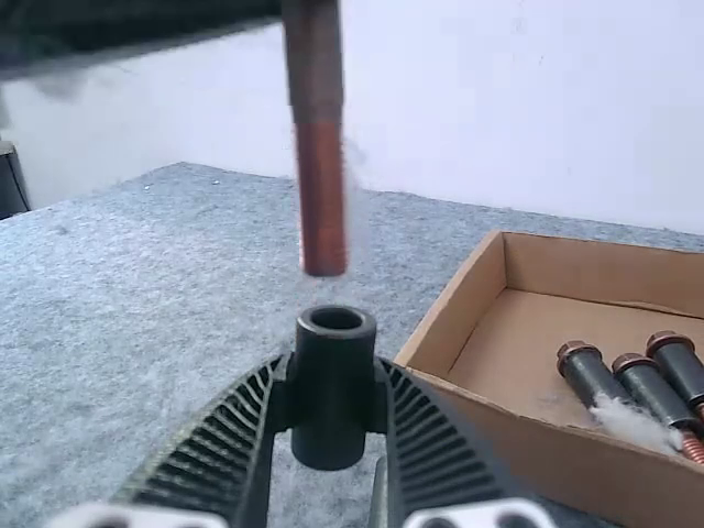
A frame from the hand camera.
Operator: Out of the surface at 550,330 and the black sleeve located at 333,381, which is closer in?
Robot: black sleeve located at 333,381
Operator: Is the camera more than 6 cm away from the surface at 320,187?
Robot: yes
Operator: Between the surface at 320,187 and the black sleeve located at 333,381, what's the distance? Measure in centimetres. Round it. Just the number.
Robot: 5
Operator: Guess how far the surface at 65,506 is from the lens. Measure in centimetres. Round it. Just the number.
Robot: 20
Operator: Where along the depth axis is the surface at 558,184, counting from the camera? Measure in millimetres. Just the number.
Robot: 422
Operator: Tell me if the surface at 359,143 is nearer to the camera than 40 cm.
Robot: no
